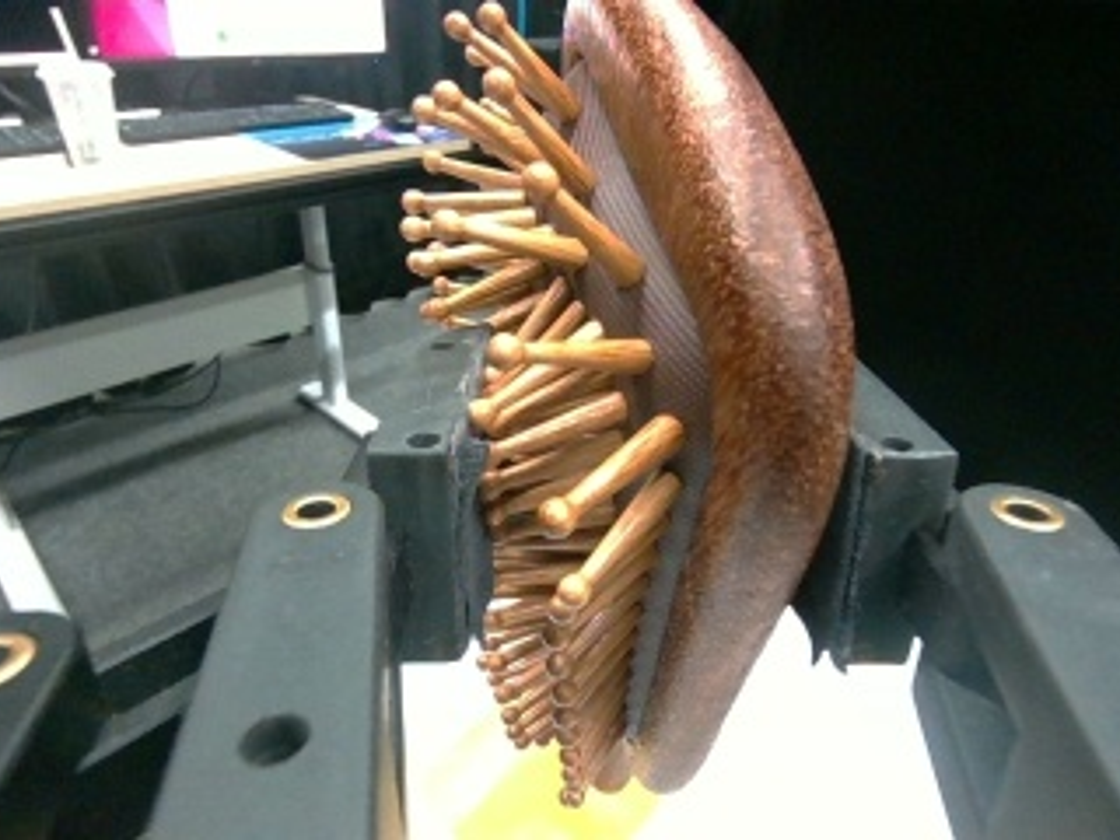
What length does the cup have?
About 13.0 cm.
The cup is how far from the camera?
Roughly 101.9 cm from the viewpoint.
